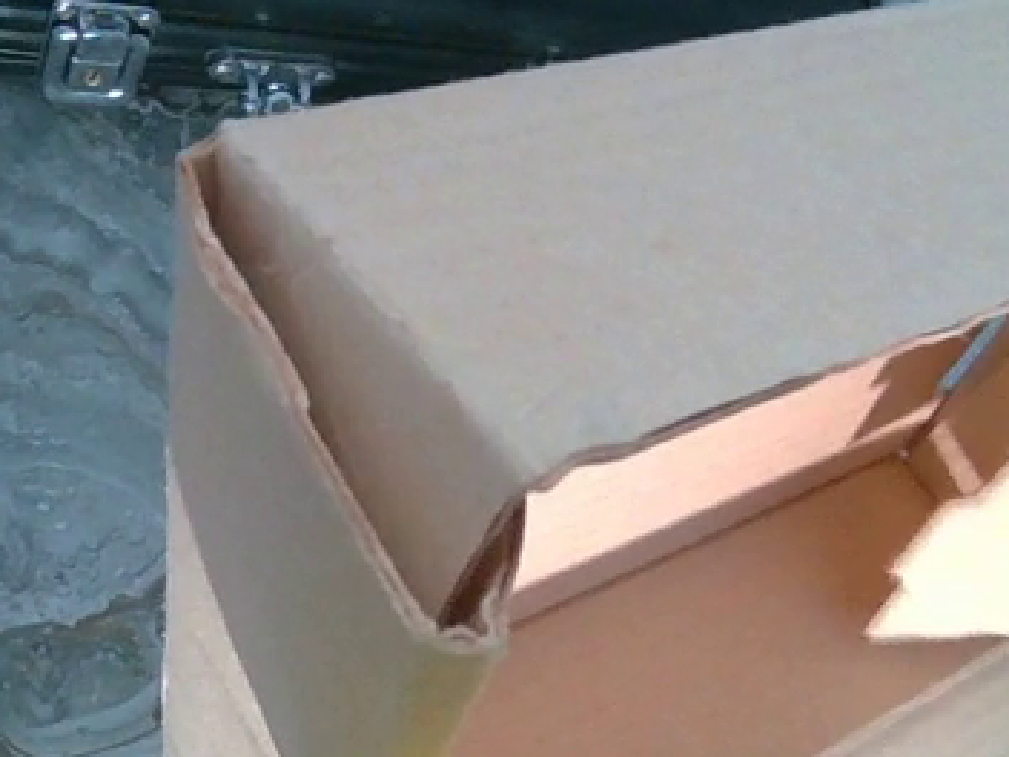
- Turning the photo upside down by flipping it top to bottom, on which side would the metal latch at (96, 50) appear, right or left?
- Left
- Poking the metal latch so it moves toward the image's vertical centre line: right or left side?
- Left
